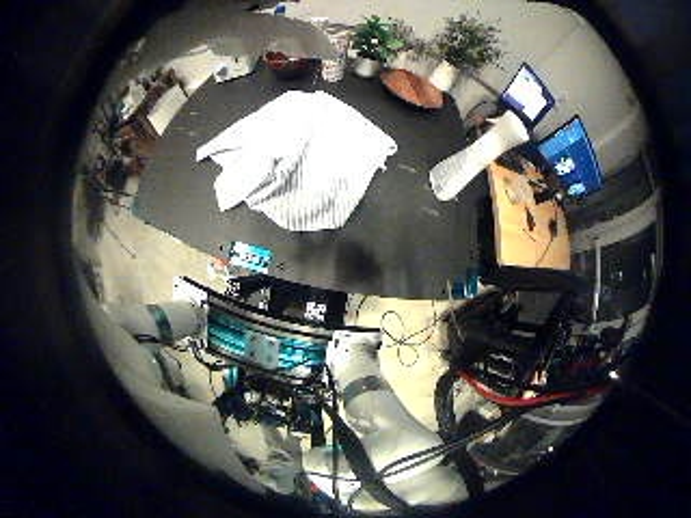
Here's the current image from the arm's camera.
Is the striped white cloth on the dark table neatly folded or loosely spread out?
Loosely spread out, with wrinkles
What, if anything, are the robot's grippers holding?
Nothing that can be seen
Can you estimate how far the spot at pixel x=411, y=294 is from the brown dish at pixel x=413, y=87?
about 68.6 cm
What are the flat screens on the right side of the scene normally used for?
Displaying computer output
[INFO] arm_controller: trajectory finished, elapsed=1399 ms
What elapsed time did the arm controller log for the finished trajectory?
The arm controller logged an elapsed time of 1399 ms.
